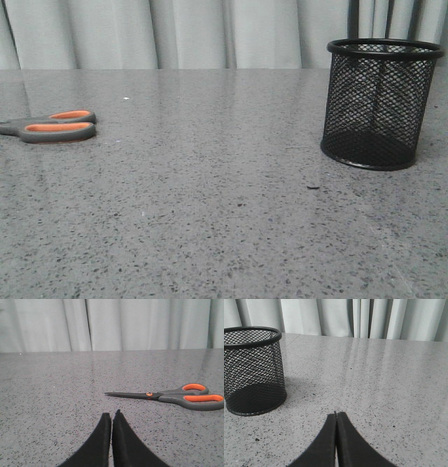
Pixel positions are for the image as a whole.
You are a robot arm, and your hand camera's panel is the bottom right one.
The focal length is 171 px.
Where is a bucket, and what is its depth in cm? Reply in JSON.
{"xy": [251, 370], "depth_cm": 20.2}
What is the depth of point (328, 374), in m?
0.334
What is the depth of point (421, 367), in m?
0.377
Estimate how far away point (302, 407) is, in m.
0.243
